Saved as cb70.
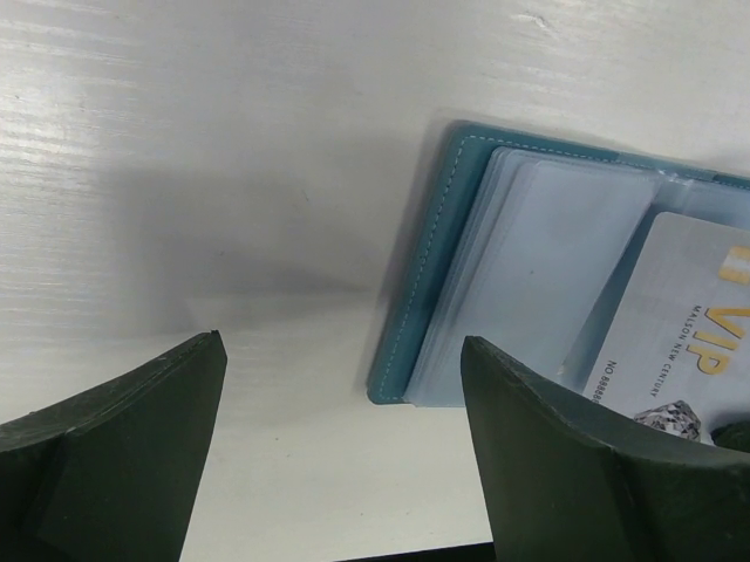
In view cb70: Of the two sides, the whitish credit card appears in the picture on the right.
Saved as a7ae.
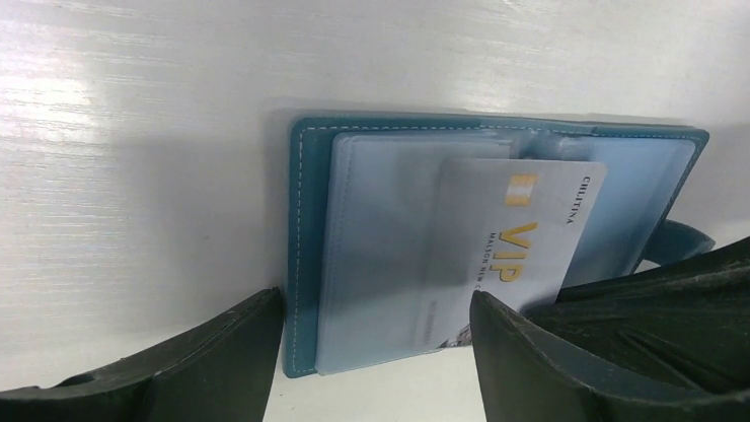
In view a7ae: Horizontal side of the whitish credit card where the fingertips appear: left
